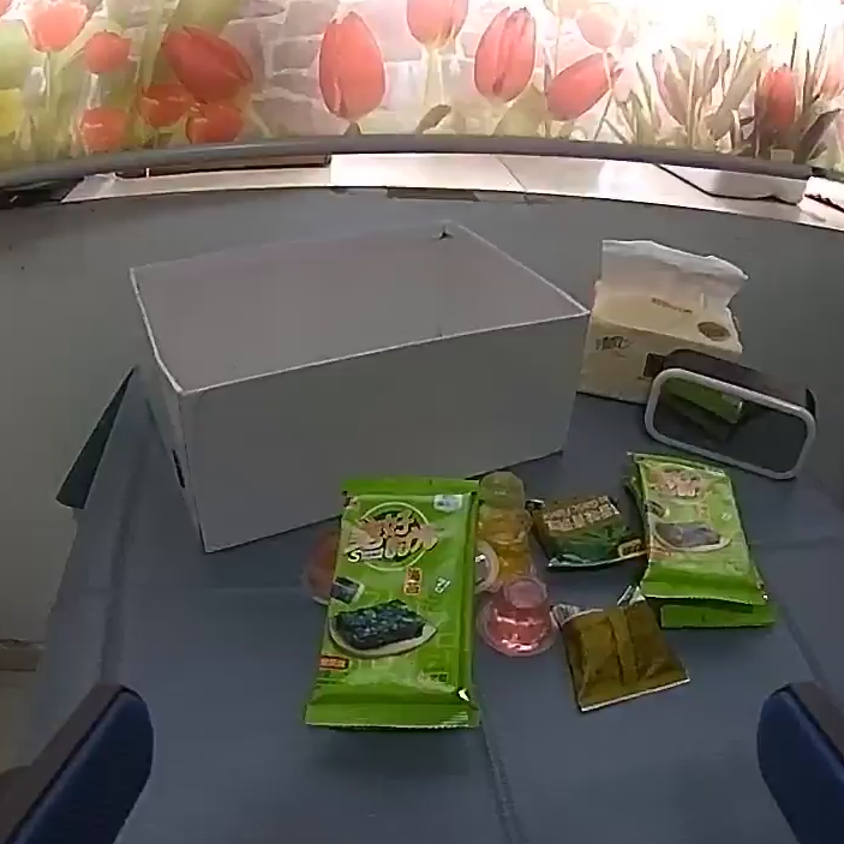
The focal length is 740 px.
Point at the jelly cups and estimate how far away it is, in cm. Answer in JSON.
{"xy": [515, 610], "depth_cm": 41.2}
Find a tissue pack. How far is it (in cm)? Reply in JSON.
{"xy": [658, 324], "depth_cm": 60.5}
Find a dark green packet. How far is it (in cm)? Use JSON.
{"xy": [584, 531], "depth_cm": 48.0}
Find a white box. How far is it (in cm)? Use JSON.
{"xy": [354, 413], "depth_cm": 45.2}
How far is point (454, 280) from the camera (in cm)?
65.6
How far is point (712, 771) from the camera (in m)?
0.359
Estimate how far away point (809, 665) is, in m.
0.421
